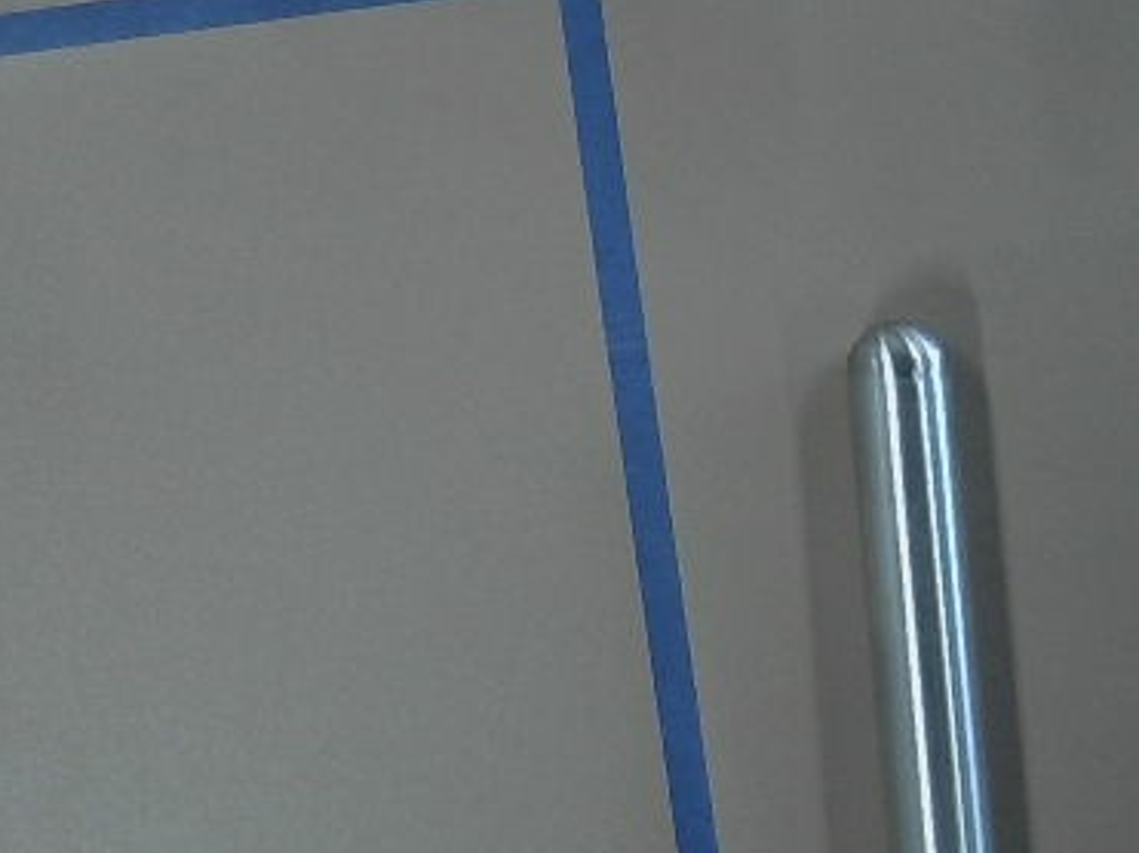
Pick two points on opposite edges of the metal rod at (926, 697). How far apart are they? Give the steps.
Actual size ≈ 2.3 cm
Edge pixels: (880, 702), (978, 693)
Size in pixels = √((978 − 880)² + (702 − 693)²) = 98 px
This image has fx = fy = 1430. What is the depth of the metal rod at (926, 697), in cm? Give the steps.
Depth = focal length × actual size ÷ size in pixels = 1430 × 2.3 ÷ 98 = 33.6 cm
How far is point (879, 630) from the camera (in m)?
0.342
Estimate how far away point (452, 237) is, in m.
0.343
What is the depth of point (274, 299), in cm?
34.2
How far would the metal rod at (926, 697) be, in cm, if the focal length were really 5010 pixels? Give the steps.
Depth = focal length × actual size ÷ size in pixels = 5010 × 2.3 ÷ 98 = 117.6 cm
